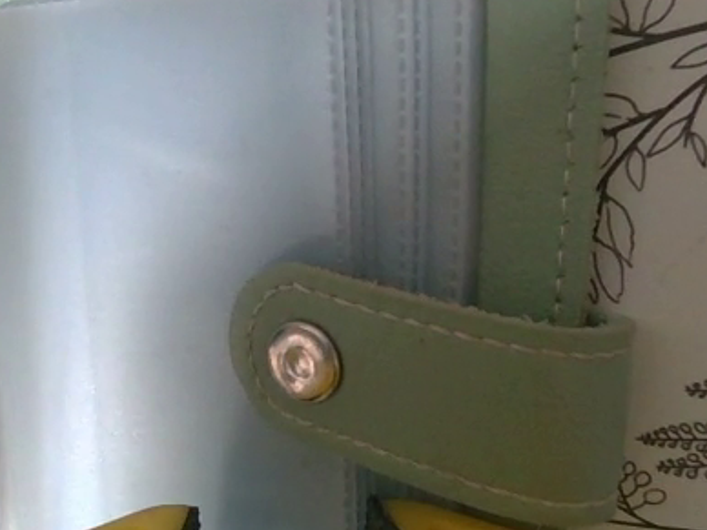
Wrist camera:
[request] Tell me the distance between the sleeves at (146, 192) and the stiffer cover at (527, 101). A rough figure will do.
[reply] Approx. 5 centimeters
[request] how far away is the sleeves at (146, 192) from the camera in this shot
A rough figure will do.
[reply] Approx. 9 centimeters
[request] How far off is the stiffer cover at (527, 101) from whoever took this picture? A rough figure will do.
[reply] Approx. 8 centimeters
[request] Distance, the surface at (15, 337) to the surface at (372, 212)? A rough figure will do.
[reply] Approx. 6 centimeters
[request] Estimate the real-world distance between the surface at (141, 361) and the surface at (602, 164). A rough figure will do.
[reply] Approx. 6 centimeters
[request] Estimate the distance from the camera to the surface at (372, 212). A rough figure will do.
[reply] Approx. 8 centimeters
